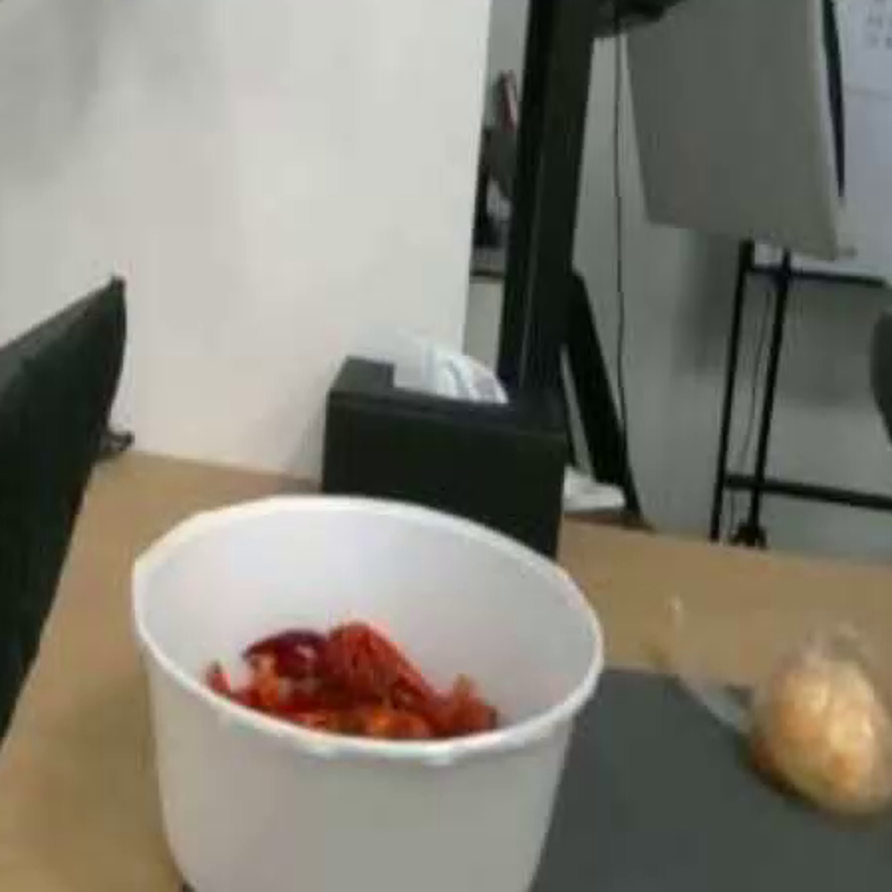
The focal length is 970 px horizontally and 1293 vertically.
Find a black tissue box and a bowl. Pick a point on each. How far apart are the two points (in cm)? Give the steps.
Black tissue box: at (457, 455), depth ≈ 78.5 cm
Bowl: at (344, 849), depth ≈ 38.8 cm
Gap in the image plane ≈ 10.2 cm
Depth gap = 78.5 - 38.8 = 39.7 cm
Total distance = sqrt(gap in the image plane^2 + depth gap^2) = sqrt(10.2^2 + 39.7^2) = 41.0 cm
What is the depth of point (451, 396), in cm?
83.8
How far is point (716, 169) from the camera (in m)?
1.971
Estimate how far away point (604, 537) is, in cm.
87.1
